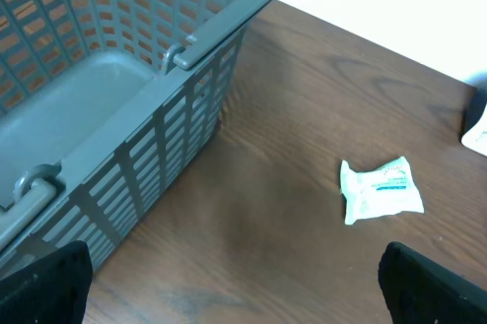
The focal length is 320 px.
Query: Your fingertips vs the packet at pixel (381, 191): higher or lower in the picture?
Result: Lower
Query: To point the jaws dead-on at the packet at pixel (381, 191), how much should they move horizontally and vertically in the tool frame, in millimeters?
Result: Right by 201 mm / down by 172 mm
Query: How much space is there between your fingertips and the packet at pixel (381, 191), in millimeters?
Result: Around 394 mm
